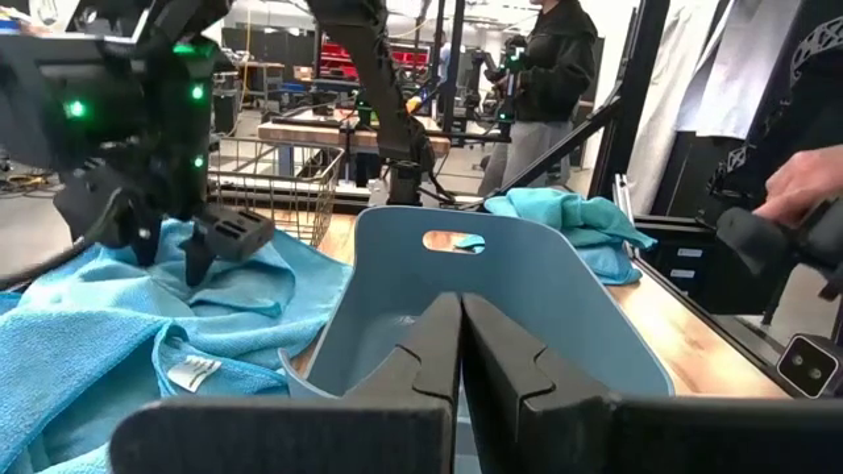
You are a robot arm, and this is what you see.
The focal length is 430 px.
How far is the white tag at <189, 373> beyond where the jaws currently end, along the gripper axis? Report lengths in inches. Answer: Around 5.2 inches.
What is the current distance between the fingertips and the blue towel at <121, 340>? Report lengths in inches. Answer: Around 9.8 inches.
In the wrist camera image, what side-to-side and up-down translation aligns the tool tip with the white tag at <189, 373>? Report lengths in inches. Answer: 6.4 inches to the left and 4.7 inches down.
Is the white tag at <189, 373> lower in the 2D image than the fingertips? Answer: Yes.
